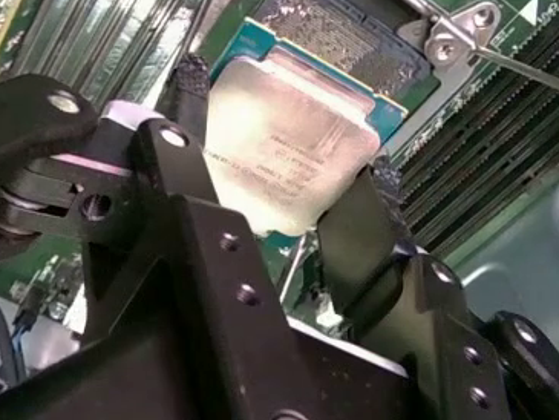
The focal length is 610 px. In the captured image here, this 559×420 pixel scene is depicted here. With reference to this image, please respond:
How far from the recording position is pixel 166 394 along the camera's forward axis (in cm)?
6.8

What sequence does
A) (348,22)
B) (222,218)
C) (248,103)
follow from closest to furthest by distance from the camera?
(222,218)
(248,103)
(348,22)

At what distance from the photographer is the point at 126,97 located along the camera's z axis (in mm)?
181

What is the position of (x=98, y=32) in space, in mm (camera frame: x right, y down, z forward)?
(-52, -50, 168)

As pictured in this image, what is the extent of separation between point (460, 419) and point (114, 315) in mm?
52

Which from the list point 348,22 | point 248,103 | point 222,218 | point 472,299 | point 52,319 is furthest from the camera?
point 52,319

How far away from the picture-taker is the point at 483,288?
0.714ft

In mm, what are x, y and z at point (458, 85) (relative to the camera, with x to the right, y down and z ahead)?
(52, -37, 183)

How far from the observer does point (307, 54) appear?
0.14 m

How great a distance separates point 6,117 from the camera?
0.09 m

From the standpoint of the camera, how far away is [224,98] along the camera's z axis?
0.449ft

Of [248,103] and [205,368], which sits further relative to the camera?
[248,103]

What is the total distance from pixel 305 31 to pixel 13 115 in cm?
9.9

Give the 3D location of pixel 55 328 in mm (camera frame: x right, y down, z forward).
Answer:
(-101, 54, 269)

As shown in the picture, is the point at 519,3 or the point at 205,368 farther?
the point at 519,3

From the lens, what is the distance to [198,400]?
6.9 centimetres

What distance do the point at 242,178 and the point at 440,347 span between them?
0.232 feet

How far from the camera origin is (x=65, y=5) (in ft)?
0.53

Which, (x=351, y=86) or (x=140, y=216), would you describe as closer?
(x=140, y=216)

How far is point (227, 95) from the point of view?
0.14 m

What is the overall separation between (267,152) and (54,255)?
0.12 metres

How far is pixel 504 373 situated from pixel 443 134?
9.9 cm

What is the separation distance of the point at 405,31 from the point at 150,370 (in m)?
0.13
